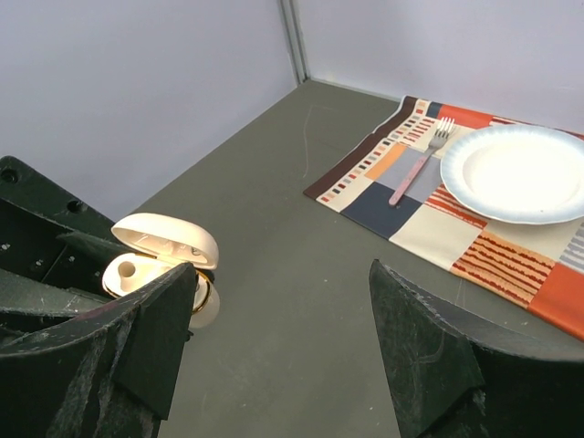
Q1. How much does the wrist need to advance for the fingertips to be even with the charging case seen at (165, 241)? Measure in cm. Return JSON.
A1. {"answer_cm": 2}

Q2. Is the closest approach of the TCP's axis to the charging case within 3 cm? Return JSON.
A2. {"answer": false}

